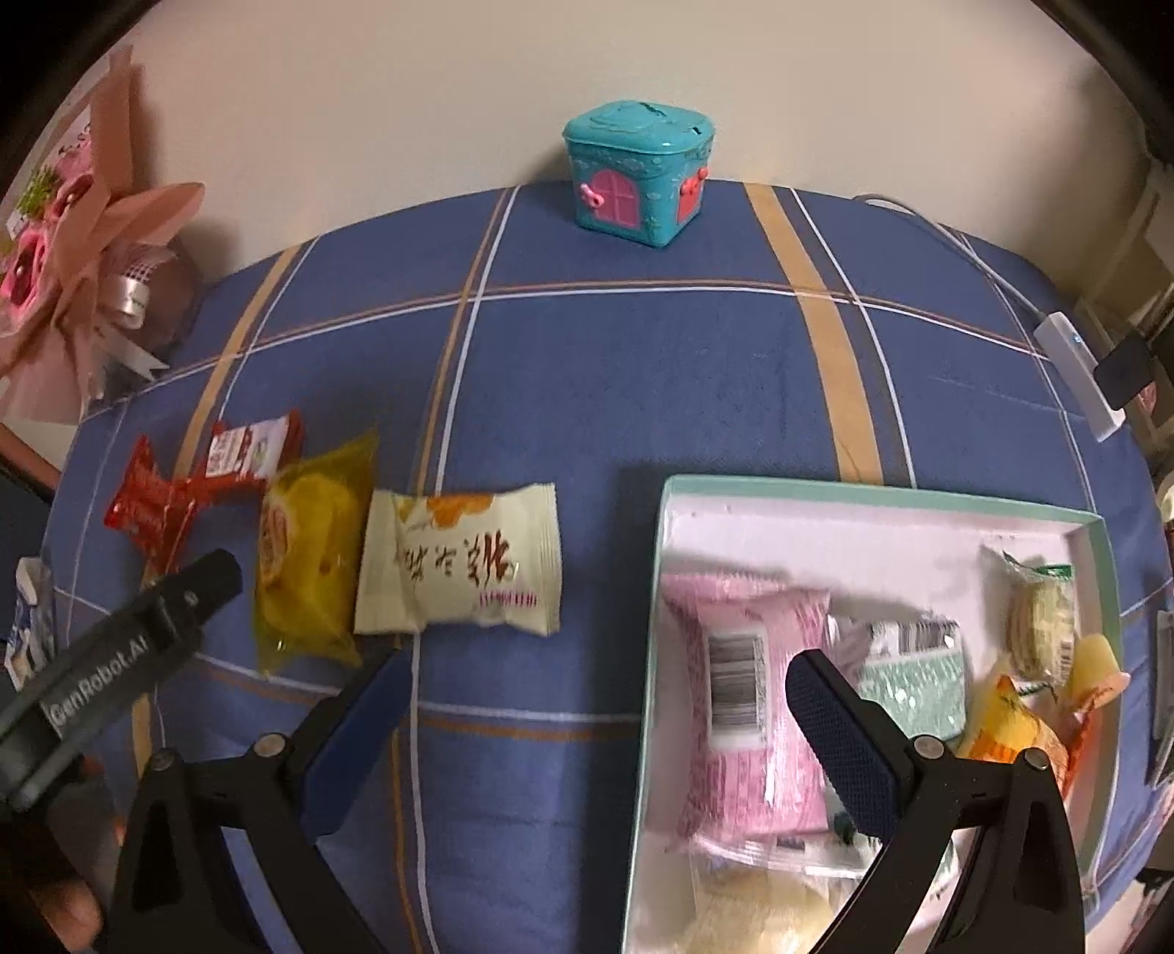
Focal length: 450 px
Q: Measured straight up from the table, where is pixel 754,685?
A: Its height is 37 millimetres.
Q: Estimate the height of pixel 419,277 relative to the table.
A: Its height is 0 millimetres.
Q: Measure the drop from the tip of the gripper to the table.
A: The drop is 49 millimetres.
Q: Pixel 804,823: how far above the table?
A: Its height is 32 millimetres.
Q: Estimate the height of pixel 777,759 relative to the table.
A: Its height is 37 millimetres.
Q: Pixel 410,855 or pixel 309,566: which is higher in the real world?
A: It's pixel 309,566.
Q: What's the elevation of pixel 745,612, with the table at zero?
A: Its height is 33 millimetres.
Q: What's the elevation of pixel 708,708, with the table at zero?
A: Its height is 33 millimetres.
